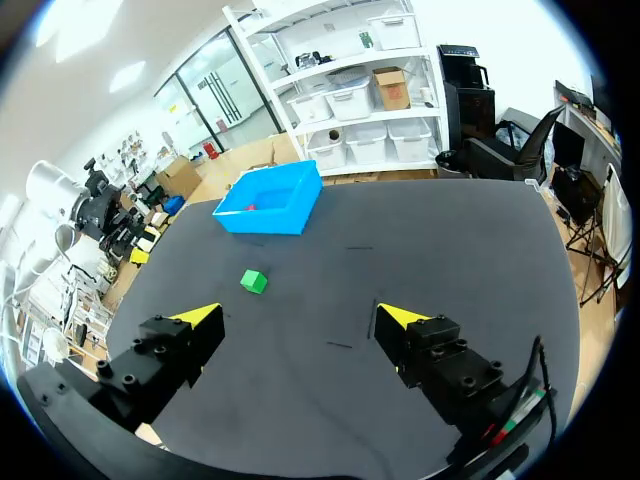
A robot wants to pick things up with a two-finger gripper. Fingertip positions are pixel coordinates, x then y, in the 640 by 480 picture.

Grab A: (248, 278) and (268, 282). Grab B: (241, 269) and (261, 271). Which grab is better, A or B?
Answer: A

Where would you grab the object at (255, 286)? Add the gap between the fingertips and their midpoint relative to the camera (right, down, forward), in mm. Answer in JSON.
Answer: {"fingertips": [[242, 291], [272, 278]], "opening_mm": 63, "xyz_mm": [-91, 91, 360]}

